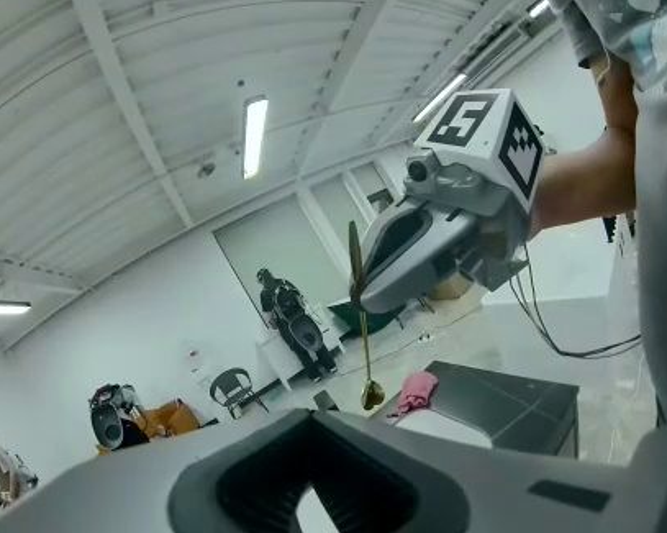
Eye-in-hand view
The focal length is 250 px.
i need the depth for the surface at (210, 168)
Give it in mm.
I'd estimate 2074 mm.

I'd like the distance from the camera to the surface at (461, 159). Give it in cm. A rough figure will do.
The surface at (461, 159) sits about 18 cm away.

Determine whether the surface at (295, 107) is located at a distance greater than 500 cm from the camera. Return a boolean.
False

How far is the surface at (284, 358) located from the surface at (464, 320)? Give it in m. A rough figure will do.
roughly 2.23 m

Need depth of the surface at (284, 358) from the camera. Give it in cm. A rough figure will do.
Estimated at 305 cm.

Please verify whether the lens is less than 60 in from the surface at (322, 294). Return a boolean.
False

